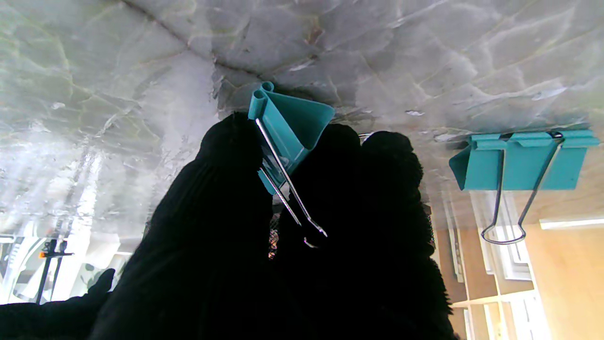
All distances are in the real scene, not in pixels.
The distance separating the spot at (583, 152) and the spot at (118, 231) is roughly 684 millimetres.
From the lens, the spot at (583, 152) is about 111 millimetres away.
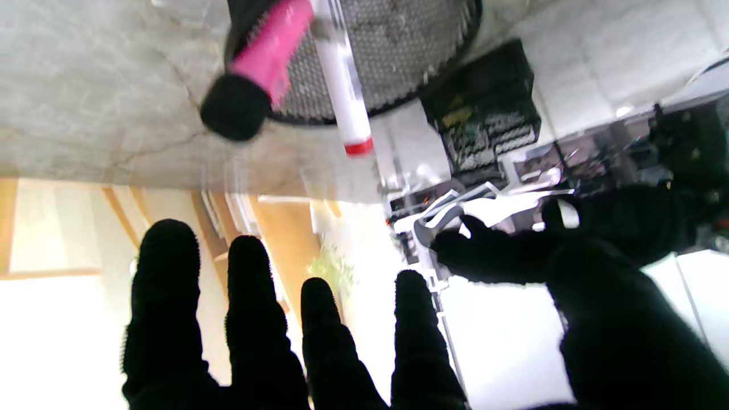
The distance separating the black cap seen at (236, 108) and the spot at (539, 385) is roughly 2521 millimetres.
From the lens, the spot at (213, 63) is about 225 millimetres away.
